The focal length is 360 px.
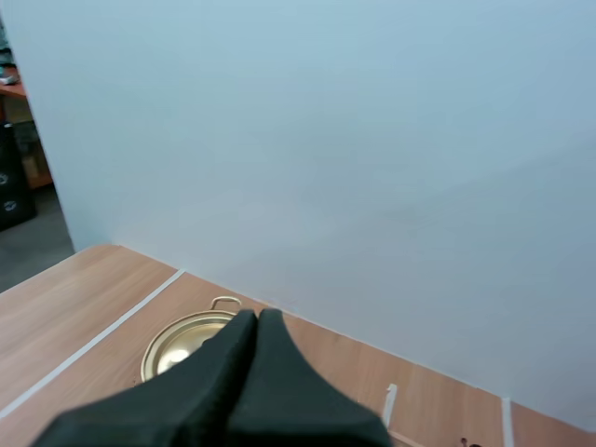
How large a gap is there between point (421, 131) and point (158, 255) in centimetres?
56.8

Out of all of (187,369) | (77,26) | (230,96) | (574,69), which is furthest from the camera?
(77,26)

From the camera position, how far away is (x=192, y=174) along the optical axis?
61.3 centimetres

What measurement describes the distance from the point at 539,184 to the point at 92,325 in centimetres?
67.4

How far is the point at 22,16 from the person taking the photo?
611 millimetres

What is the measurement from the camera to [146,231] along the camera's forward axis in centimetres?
73.0

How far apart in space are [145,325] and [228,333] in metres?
0.578

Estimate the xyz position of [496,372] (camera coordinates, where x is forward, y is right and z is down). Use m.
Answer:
(0.542, 0.295, 0.222)

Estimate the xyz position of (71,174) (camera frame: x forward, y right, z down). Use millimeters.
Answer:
(749, -479, -108)

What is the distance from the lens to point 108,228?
2.559 feet

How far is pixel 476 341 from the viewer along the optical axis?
20.97 inches

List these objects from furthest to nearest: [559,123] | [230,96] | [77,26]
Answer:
[77,26], [230,96], [559,123]

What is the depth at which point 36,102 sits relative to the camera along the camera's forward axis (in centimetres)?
69.5

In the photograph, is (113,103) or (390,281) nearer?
(390,281)

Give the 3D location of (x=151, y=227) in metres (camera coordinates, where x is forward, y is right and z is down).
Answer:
(0.720, -0.298, 0.003)

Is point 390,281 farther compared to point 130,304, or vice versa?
point 130,304

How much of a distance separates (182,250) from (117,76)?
0.323 m

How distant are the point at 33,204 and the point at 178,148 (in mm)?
1981

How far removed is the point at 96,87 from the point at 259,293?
0.459 metres

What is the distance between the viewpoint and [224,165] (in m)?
0.575

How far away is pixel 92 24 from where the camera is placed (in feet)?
1.839

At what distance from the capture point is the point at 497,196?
432mm

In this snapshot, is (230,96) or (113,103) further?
(113,103)
